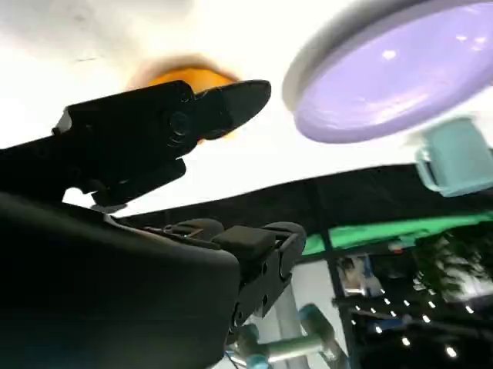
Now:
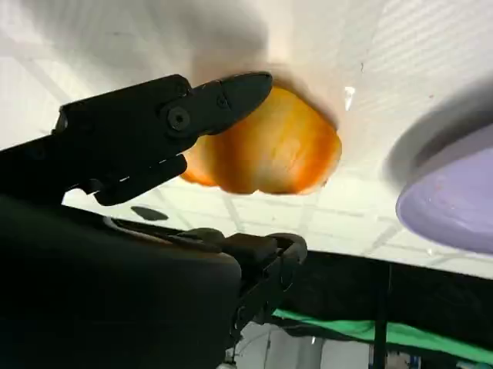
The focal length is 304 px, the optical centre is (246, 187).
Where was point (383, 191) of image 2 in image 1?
[285, 119]
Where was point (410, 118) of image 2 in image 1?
[282, 66]
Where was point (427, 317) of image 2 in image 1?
[354, 215]
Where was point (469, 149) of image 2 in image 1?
[315, 76]
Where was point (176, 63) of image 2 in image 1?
[127, 69]
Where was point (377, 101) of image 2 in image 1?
[260, 61]
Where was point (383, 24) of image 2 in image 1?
[248, 19]
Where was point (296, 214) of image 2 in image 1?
[233, 160]
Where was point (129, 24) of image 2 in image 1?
[91, 51]
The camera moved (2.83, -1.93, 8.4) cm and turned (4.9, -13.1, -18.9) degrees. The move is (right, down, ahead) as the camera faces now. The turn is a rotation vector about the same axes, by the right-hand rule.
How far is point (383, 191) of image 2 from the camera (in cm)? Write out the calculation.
Match in image 1: (285, 119)
Lens distortion: small
With the camera's turn undone = (285, 119) rotated by (-4.9, 13.1, 18.9) degrees = (374, 171)
Disparity in y = 171 − 191 = -20 px
Pixels from centre = 171 − 187 = -16 px
Depth = (focal length × move down − pixels from centre × move ahead) ÷ disparity = (304 × (-1.93) − (-16) × 8.4) ÷ (-20) = (-586.72 − (-134.4)) ÷ (-20) = -452.32 ÷ (-20) = 22.6 cm
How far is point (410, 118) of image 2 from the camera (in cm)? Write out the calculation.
Match in image 1: (282, 66)
Lens distortion: small
With the camera's turn undone = (282, 66) rotated by (-4.9, 13.1, 18.9) degrees = (388, 118)
Disparity in x = 388 − 410 = -22 px
Pixels from centre = 388 − 246 = 142 px
Depth = (focal length × move right − pixels from centre × move ahead) ÷ disparity = (304 × 2.83 − 142 × 8.4) ÷ (-22) = (860.32 − 1192.8) ÷ (-22) = -332.48 ÷ (-22) = 15.1 cm
